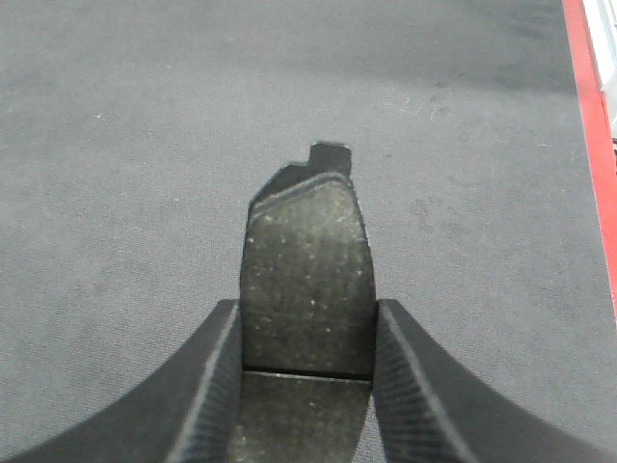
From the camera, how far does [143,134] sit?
576 mm

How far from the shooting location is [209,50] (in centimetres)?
67.1

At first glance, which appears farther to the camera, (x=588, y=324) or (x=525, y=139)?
(x=525, y=139)

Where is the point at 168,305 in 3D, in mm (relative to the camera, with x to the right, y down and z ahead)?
(-131, 85, 445)

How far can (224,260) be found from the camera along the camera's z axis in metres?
0.473

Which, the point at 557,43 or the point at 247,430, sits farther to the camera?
the point at 557,43

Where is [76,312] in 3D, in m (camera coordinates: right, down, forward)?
(-0.214, 0.091, 0.443)

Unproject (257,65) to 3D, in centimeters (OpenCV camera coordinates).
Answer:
(-6.8, -20.5, 65.2)

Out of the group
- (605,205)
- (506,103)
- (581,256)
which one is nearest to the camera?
(581,256)

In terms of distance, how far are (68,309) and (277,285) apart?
1.301ft

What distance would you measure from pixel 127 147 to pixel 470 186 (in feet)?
1.303

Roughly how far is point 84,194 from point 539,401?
1.597 ft

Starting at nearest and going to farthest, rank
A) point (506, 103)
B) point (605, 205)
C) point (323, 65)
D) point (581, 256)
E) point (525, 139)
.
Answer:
point (581, 256), point (605, 205), point (525, 139), point (506, 103), point (323, 65)

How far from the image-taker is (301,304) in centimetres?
11.8

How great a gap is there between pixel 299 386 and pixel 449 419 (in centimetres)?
5.8

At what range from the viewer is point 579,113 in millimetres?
588

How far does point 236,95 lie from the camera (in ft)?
2.023

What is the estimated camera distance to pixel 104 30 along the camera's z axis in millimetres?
700

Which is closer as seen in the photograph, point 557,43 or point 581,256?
point 581,256

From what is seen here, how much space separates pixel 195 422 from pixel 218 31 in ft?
2.303

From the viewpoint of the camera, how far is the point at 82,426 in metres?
0.071

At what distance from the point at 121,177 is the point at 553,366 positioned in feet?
1.546

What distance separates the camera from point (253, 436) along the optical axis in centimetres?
12.2
